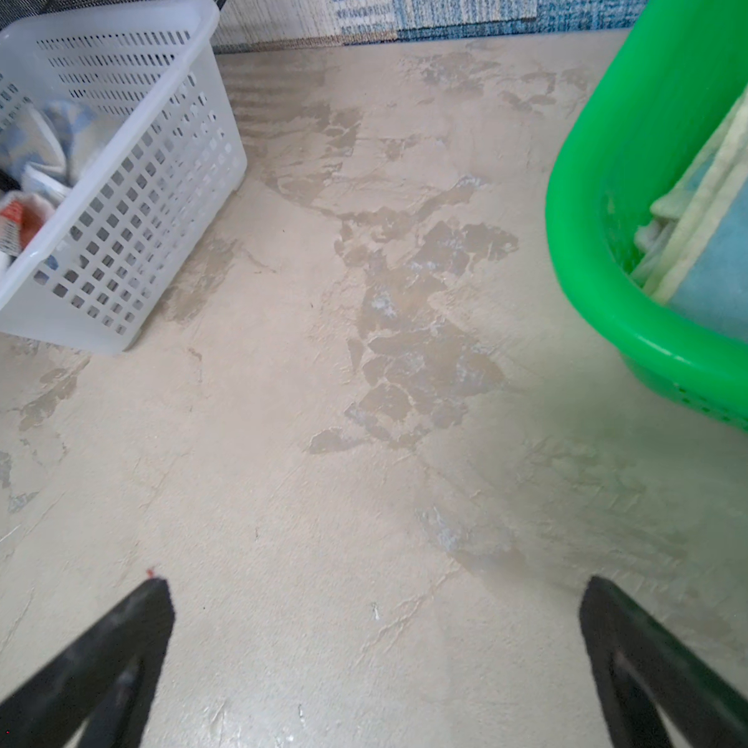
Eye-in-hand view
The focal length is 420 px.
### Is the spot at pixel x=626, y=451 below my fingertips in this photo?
No.

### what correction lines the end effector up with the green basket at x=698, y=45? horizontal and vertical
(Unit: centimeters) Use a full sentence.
To aim the arm at the green basket, jog it 14 centimeters to the right and 12 centimeters up.

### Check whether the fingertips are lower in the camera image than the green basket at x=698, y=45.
Yes.

